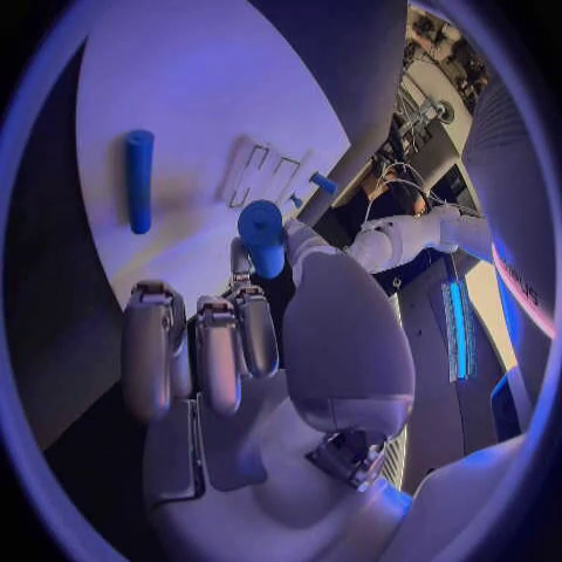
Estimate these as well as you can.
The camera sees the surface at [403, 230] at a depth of 32.2 centimeters.
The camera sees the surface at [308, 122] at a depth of 13.8 centimeters.
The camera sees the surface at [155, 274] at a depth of 13.2 centimeters.
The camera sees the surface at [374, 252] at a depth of 32.9 centimeters.
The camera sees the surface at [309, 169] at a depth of 22.3 centimeters.
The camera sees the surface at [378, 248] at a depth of 32.5 centimeters.
